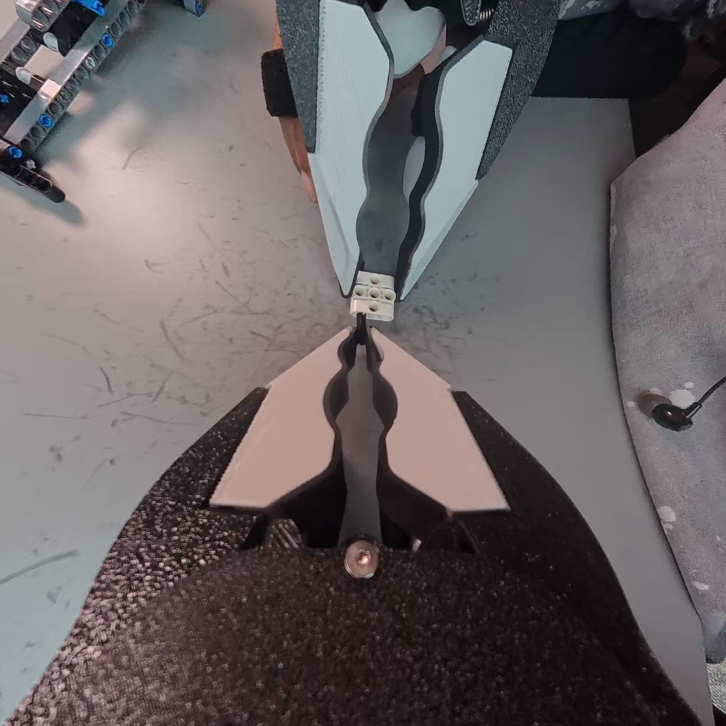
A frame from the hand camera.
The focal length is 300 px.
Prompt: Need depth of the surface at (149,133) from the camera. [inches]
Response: Depth: 6.9 inches.

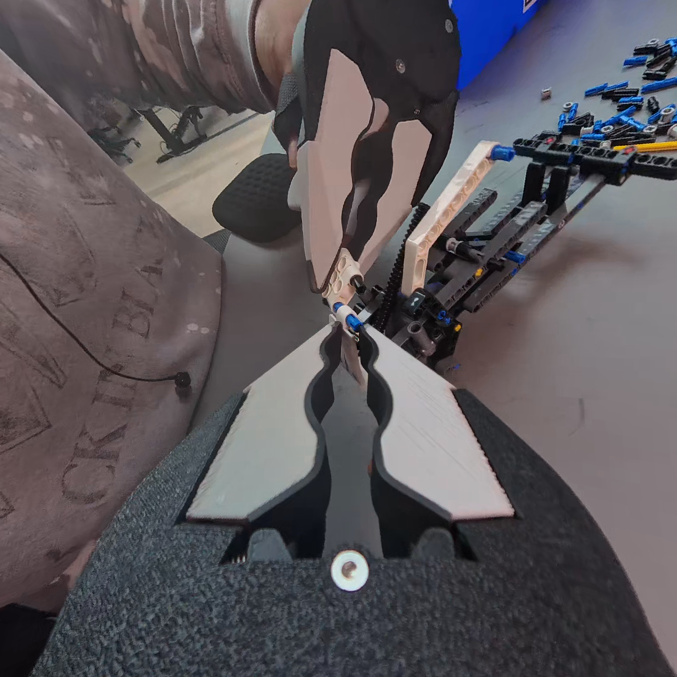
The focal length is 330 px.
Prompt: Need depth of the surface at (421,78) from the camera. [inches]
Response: Depth: 6.8 inches.

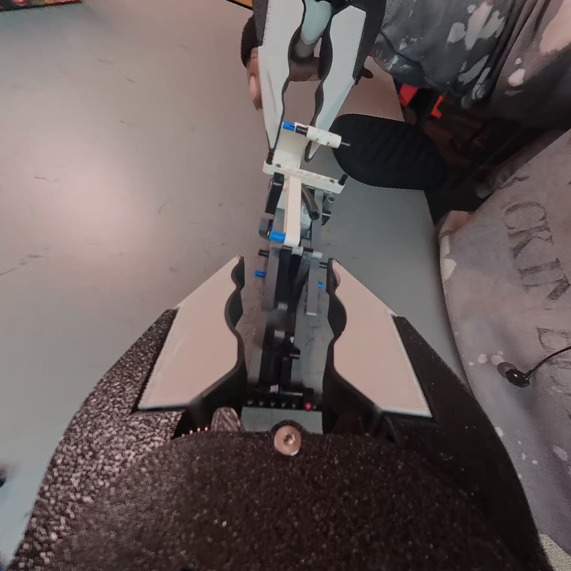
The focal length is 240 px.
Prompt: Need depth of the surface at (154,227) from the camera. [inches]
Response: Depth: 8.4 inches.

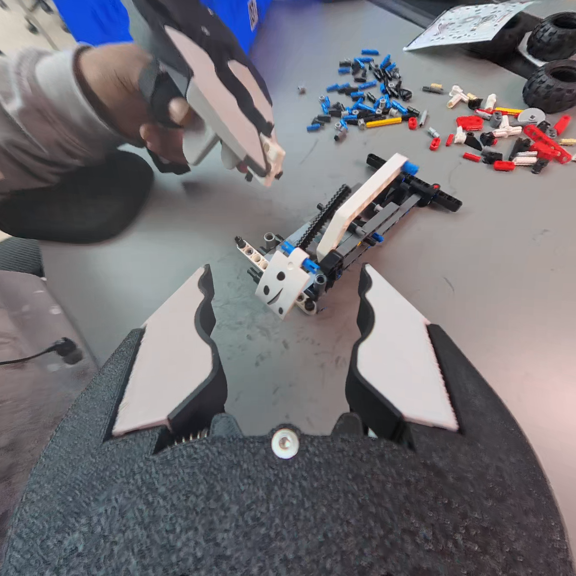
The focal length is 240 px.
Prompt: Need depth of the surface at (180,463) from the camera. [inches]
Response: Depth: 1.9 inches.

